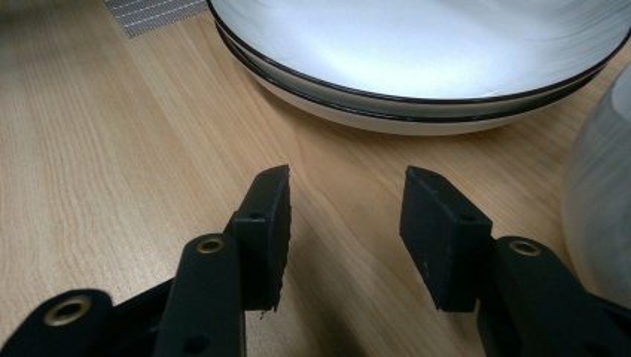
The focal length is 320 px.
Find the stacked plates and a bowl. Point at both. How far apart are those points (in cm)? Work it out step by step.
Stacked plates: at (417, 67), depth ≈ 15.2 cm
Bowl: at (601, 194), depth ≈ 6.8 cm
Gap across the image ≈ 5.7 cm
Depth gap = 15.2 - 6.8 = 8.4 cm
Distance = √(gap across the image² + depth gap²) = √(5.7² + 8.4²) = 10.2 cm
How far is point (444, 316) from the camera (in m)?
0.100
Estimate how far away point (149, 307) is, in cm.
6.3
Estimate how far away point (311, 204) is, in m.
0.124
